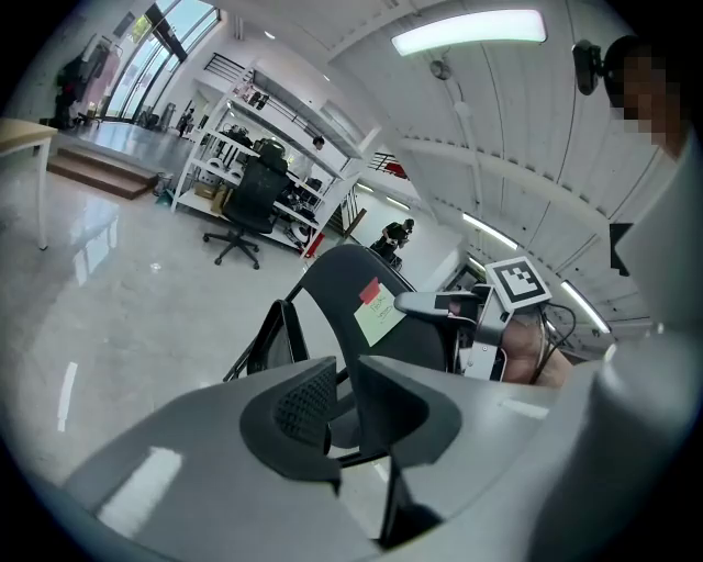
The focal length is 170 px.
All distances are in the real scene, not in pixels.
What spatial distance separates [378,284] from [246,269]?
1.67 metres

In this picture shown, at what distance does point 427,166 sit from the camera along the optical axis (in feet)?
9.44

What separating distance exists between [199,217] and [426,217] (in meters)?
5.89

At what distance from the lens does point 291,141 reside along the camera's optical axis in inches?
66.37

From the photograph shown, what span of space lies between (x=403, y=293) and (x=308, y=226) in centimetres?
282.2

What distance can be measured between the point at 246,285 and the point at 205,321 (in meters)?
0.55

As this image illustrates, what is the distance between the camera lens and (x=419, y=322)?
8.25 inches

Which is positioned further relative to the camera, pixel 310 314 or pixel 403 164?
pixel 403 164

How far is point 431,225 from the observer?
16.428 feet

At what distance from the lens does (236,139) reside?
1.31 m

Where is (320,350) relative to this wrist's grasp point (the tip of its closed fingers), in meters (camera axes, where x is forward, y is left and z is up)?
(1.259, 0.240, -0.581)

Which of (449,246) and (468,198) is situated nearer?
(468,198)

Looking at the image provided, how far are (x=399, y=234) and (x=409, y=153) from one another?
1.76m

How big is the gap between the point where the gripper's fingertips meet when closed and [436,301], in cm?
13.5

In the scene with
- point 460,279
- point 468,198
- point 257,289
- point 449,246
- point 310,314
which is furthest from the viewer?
point 460,279

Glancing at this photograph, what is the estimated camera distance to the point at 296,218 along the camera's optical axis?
106.77 inches

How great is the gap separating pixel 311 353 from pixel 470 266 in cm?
622.7

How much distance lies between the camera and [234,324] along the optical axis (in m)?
1.01

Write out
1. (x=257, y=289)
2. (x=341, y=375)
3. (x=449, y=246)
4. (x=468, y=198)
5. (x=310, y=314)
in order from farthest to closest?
1. (x=449, y=246)
2. (x=468, y=198)
3. (x=310, y=314)
4. (x=257, y=289)
5. (x=341, y=375)

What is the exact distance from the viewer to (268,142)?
1547 mm

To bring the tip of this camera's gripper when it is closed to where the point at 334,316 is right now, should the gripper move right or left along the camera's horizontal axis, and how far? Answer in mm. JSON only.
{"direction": "left", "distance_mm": 33}

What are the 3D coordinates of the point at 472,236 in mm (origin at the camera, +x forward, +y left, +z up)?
(3914, -3515, 1164)

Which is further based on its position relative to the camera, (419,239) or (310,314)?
(419,239)

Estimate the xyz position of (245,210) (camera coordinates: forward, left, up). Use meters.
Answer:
(1.478, 1.035, 0.697)

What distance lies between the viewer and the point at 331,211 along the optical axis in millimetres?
2538

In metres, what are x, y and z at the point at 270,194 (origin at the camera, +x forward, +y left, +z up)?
(1.651, 0.850, 0.935)

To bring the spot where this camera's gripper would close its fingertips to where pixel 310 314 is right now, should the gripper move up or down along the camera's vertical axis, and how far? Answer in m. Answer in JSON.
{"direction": "down", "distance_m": 0.327}
